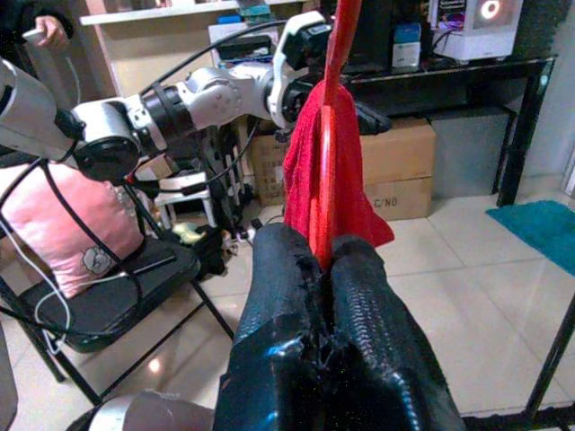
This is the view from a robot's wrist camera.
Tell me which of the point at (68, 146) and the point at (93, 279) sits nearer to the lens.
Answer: The point at (68, 146) is closer.
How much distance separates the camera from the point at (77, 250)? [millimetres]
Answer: Somewhere near 916 mm.
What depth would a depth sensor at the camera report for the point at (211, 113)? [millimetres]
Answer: 411 mm or so.
